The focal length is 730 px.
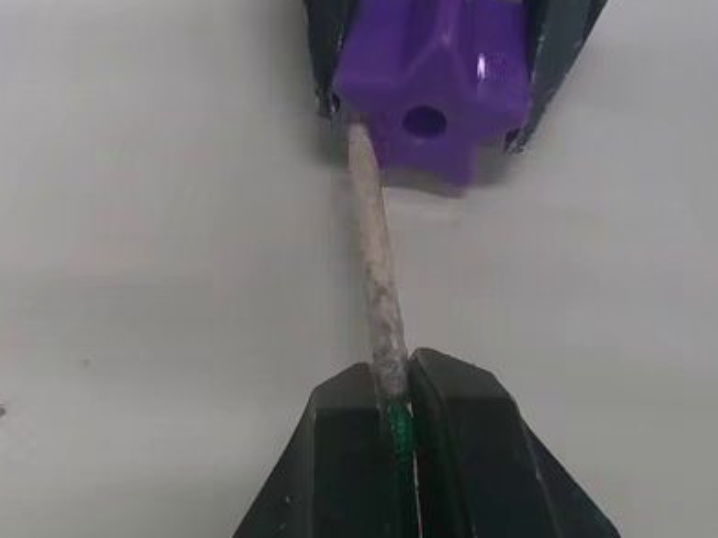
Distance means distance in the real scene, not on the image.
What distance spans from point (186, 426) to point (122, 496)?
0.014m

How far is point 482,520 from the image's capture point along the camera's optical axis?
0.062 m

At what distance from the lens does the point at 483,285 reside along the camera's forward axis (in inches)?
4.79

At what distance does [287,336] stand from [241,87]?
54 mm

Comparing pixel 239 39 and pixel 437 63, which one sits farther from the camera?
pixel 239 39

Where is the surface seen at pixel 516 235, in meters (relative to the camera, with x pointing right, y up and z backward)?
(0.027, 0.006, -0.127)

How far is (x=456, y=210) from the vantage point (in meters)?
0.129

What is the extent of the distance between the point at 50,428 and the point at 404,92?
7.8cm

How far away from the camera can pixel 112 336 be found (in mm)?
118

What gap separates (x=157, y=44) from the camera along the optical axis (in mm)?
148

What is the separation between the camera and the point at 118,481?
10.6cm

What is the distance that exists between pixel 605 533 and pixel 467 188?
77 millimetres

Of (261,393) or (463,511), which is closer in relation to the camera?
(463,511)

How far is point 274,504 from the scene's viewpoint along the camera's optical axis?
6.8 cm

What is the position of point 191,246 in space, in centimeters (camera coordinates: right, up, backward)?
(-2.9, 0.4, -12.6)

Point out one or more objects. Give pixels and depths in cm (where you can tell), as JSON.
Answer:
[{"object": "block", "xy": [432, 59], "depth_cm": 11.3}, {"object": "lace", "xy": [375, 272]}]

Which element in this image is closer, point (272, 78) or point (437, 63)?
point (437, 63)

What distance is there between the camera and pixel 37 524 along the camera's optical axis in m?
0.104
